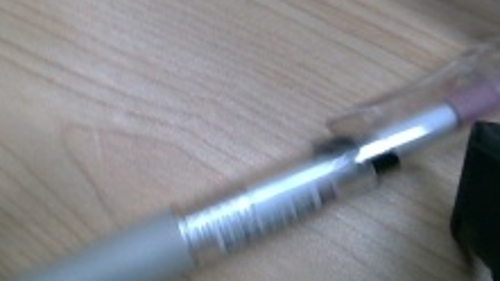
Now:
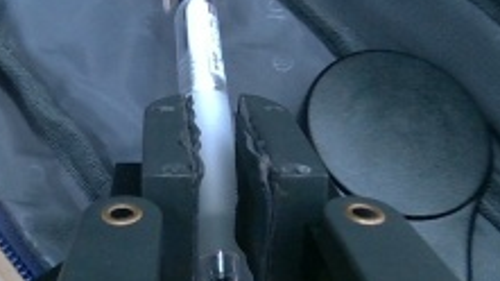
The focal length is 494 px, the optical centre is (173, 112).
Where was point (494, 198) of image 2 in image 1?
out of view
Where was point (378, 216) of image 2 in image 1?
on the gripper
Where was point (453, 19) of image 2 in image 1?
out of view
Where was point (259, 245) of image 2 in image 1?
on the gripper
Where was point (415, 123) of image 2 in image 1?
out of view
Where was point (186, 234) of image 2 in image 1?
on the gripper
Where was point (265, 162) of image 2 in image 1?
on the gripper
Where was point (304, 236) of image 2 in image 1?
on the gripper
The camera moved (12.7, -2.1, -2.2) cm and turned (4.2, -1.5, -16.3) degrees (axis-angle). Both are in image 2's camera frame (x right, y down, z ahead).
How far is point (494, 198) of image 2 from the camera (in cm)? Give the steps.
Same point in image 1: out of view, so can't triangulate
Estimated depth ≈ 13.5 cm
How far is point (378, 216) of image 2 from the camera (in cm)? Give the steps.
Same point in image 1: it moves with the camera, so can't triangulate
Estimated depth ≈ 7.0 cm
